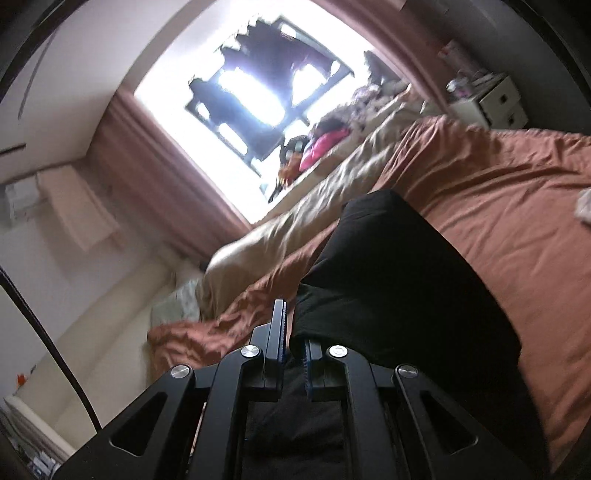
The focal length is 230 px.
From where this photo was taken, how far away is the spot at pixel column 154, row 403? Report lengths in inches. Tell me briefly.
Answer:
Maybe 2.0 inches.
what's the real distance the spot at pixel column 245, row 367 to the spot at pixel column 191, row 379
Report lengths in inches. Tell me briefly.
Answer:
It comes to 0.8 inches.
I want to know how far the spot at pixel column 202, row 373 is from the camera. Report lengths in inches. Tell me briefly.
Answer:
The camera is 2.8 inches from the spot at pixel column 202, row 373.
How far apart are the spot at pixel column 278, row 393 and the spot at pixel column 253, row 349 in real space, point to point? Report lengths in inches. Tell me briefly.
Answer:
I'd say 0.8 inches.
